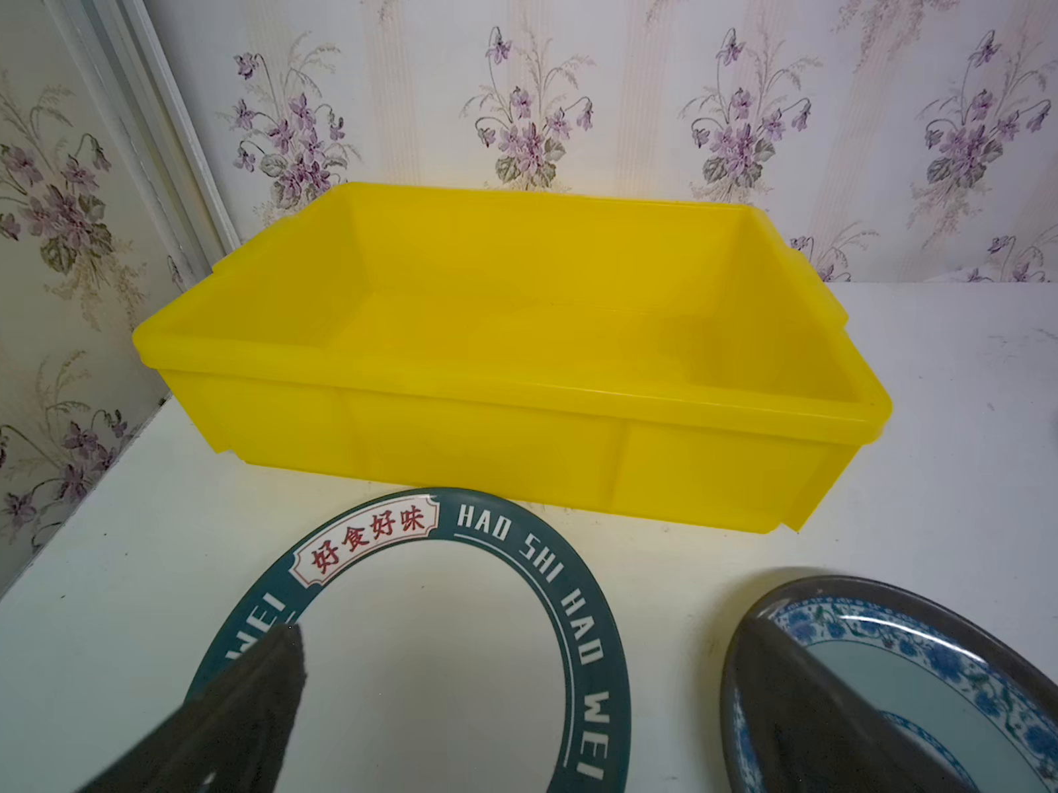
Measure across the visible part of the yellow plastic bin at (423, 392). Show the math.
Physical size ≈ 35.9 cm
Opposite edges: (182, 296), (880, 386)
Size in the image = √((880 − 182)² + (386 − 296)²) = 704 px
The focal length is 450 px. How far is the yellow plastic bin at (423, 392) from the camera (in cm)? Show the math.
Distance = focal length × physical size ÷ size in the image = 450 × 35.9 ÷ 704 = 22.9 cm
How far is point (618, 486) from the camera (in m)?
0.245
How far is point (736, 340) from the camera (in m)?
0.344
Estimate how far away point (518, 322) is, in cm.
40.2
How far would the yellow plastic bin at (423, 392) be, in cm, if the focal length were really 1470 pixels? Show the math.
Distance = focal length × physical size ÷ size in the image = 1470 × 35.9 ÷ 704 = 75.0 cm
